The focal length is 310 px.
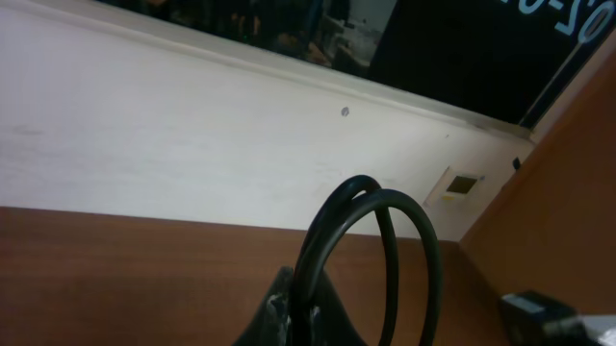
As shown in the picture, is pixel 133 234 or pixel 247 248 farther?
pixel 247 248

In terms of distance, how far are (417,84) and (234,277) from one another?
0.596m

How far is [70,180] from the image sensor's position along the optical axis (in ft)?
1.884

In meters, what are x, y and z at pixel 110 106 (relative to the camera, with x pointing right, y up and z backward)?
(-0.332, 0.113, -0.518)

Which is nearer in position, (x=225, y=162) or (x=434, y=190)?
(x=225, y=162)

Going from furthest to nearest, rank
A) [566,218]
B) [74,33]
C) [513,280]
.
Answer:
[513,280] → [566,218] → [74,33]

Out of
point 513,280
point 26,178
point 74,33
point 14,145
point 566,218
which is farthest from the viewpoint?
point 513,280

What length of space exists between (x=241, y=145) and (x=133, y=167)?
20.6 cm

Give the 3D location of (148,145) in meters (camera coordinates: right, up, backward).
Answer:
(-0.295, 0.052, -0.573)

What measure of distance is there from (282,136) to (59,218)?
1.494 ft

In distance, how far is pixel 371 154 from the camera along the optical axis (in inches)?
28.09

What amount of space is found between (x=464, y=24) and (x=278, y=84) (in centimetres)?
45.0

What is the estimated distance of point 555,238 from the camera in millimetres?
775

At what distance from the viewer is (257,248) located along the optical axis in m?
0.701

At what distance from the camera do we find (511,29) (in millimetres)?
726

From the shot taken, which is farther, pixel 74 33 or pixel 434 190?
pixel 434 190

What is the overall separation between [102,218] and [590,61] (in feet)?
3.930

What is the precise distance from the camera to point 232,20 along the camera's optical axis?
56.4 cm

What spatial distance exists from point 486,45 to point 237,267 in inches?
29.90

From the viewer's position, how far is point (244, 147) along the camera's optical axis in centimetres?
62.4

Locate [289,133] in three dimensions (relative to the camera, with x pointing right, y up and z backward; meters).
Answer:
(-0.039, 0.081, -0.630)

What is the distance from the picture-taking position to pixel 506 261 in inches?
34.48

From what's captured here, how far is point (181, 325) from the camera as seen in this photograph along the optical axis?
1.669 ft
